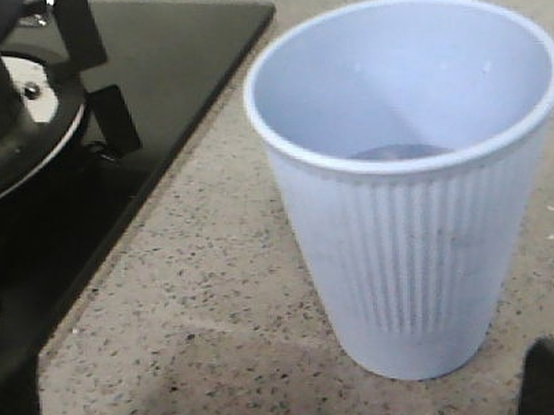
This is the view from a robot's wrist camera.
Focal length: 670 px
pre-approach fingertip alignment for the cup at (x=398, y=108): 4 cm to the right / 2 cm up
